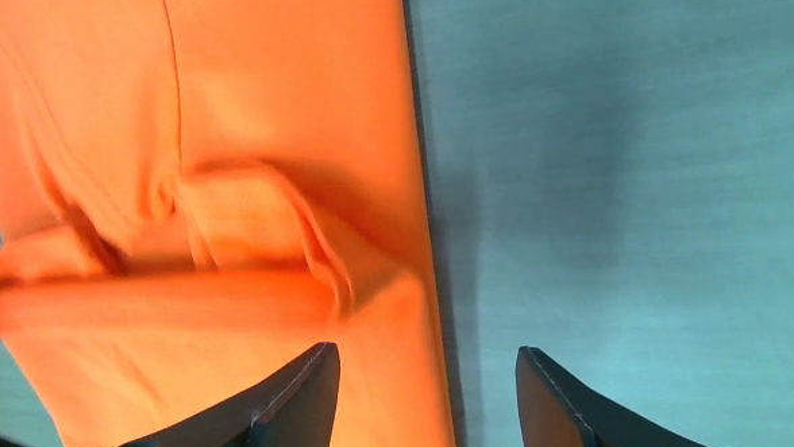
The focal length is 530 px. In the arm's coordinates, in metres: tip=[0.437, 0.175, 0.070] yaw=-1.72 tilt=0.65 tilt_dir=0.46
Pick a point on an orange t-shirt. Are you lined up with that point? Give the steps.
Orange t-shirt: at (214, 205)
Spot straight below the gripper: (481, 299)
Error right in the picture ≈ -0.102 m
Error up in the picture ≈ 0.030 m
Picture right, in the arm's axes = (cos(yaw), sin(yaw)) = (cos(-1.72), sin(-1.72)) = (-0.149, -0.989)
Picture up, in the arm's axes = (-sin(yaw), cos(yaw)) = (0.989, -0.149)
Move = error right * picture right + error up * picture up = -0.102 * (-0.149, -0.989) + 0.030 * (0.989, -0.149) = (0.045, 0.096) m
Target = tip + move = (0.437, 0.175) + (0.045, 0.096) = (0.482, 0.271) m
Distance to move = sqrt(0.045^2 + 0.096^2) = 0.106 m
Lined up (within 0.02 m)? 0.106 >= 0.02, so no
